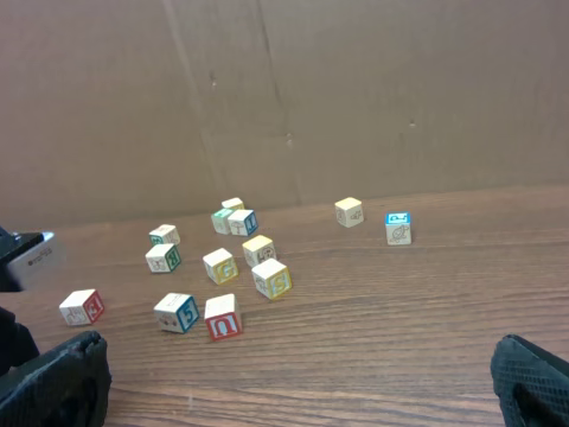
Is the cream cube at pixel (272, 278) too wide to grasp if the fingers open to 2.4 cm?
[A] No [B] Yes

B

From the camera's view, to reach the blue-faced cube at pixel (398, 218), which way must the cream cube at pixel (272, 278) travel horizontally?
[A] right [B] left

A

